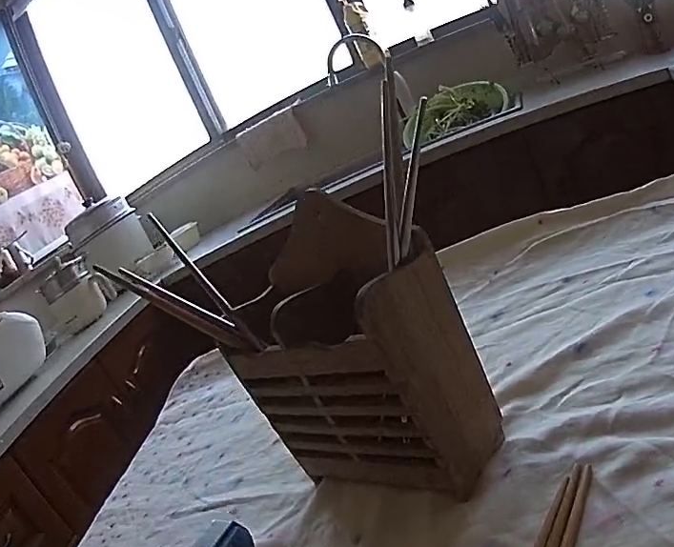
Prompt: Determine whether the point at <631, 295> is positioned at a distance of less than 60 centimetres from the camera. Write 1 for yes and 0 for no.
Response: 1

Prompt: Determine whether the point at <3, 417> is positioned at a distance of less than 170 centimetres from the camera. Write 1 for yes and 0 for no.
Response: 1

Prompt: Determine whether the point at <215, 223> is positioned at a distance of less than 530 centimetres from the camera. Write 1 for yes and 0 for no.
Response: 1

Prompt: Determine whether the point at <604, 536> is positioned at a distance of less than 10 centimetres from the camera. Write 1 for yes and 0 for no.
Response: 0

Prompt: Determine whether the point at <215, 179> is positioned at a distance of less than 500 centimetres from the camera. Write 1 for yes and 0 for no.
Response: 1

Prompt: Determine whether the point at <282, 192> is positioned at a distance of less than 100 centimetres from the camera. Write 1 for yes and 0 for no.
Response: 0

